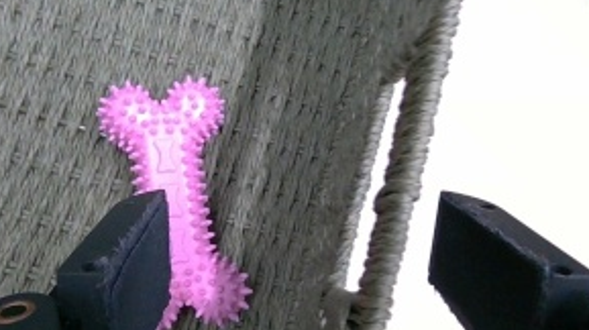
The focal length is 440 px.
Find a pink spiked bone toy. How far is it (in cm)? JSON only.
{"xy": [162, 129], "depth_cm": 20.1}
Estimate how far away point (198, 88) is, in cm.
20.6
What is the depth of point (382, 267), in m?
0.118
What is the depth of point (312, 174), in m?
0.234
